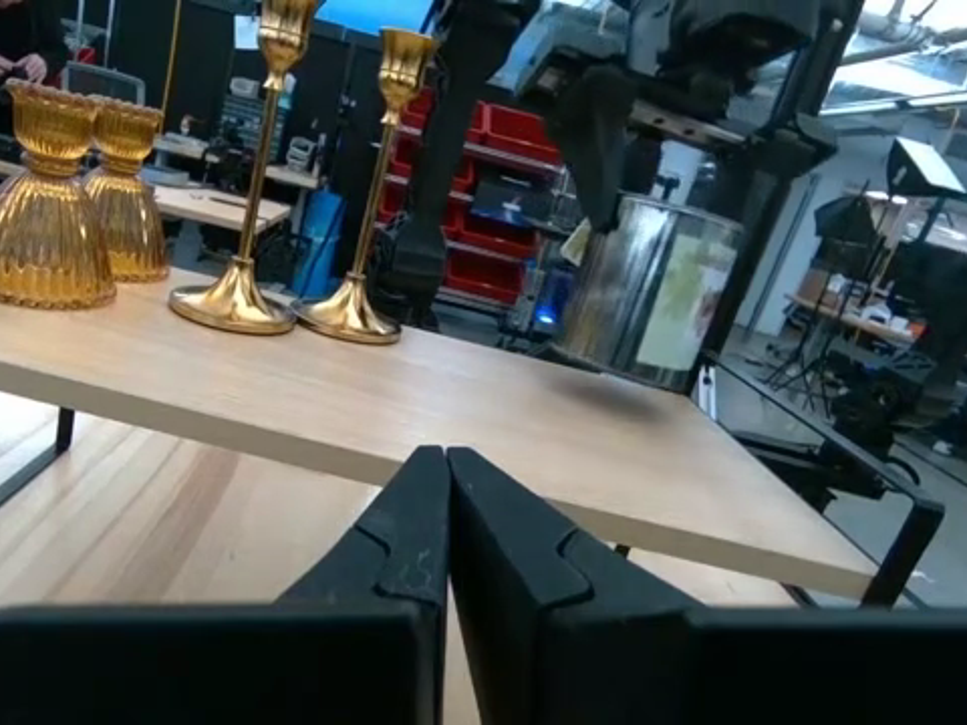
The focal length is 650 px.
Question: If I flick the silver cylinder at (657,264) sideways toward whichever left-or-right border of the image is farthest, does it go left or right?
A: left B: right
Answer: A

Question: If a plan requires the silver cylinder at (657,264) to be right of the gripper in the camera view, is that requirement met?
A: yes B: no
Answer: A

